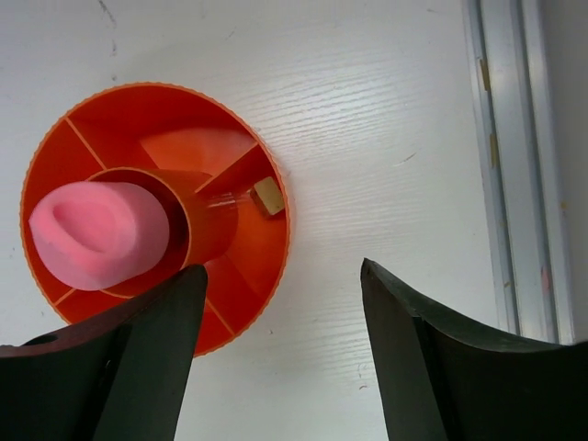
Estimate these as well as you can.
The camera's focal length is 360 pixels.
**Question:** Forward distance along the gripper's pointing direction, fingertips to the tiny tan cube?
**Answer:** 85 millimeters.

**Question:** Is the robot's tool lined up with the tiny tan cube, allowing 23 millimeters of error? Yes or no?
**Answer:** No.

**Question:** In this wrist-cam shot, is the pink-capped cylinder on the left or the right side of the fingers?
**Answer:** Left.

